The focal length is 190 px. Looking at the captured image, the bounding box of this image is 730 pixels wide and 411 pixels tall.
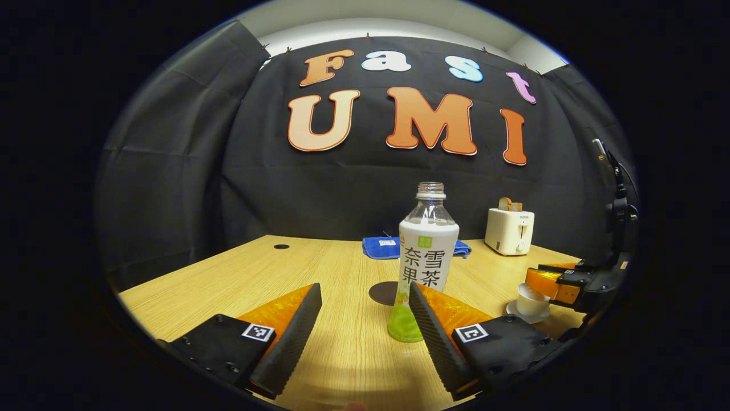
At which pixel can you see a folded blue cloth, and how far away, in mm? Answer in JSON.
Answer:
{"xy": [381, 247], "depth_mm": 561}

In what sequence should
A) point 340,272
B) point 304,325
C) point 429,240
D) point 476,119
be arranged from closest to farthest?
point 304,325 < point 429,240 < point 340,272 < point 476,119

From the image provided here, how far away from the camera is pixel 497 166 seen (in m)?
0.583

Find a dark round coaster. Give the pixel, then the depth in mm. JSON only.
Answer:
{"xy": [382, 293], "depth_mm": 315}

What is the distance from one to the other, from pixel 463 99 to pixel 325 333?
99.4 centimetres

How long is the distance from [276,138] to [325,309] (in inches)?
29.41

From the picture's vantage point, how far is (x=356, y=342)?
0.586 ft

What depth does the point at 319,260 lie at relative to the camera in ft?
1.605

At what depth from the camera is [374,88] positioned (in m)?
0.629

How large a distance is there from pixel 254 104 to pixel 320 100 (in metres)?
0.385

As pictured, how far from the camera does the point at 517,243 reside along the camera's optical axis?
44.4cm

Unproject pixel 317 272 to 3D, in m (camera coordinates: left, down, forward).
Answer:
(0.112, 0.174, 0.407)

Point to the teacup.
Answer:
(530, 301)

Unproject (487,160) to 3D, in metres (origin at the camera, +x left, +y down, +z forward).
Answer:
(-0.501, -0.221, 0.593)

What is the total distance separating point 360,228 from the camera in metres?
0.678

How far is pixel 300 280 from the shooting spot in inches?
14.02

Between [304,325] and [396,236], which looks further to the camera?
[396,236]

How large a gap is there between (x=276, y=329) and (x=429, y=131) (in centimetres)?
75.8

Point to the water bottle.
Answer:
(426, 257)

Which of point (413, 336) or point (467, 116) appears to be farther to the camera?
point (467, 116)

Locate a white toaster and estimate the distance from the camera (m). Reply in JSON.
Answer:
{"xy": [509, 231], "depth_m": 0.466}

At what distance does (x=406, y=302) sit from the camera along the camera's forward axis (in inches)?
6.71
